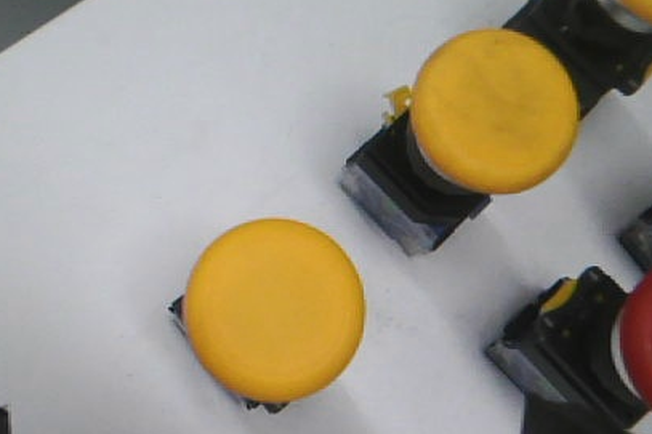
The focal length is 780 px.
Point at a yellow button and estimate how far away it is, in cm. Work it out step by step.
Position in the image: (273, 305)
Endpoints: (211, 245), (339, 373)
Apparent size = sqrt((339 - 211)^2 + (373 - 245)^2) = 181 px
True size: about 3.7 cm
Depth = focal length * true size / apparent size = 780 * 3.7 / 181 = 15.9 cm
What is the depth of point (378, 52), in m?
0.25
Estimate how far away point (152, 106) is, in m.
0.24
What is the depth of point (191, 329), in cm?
16.0
